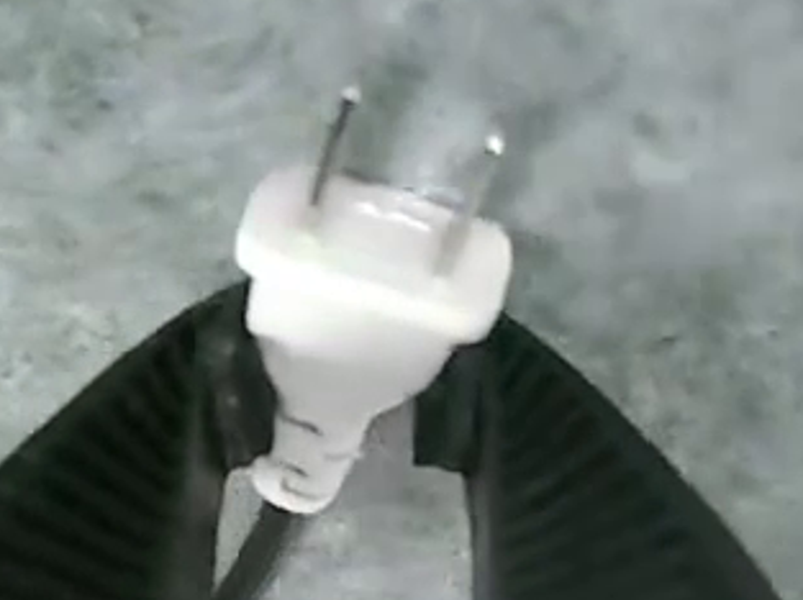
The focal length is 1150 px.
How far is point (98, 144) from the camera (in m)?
0.102
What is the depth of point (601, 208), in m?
0.103
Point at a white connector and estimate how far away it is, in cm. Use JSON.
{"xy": [378, 280], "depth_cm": 10.4}
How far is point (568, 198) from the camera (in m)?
0.103
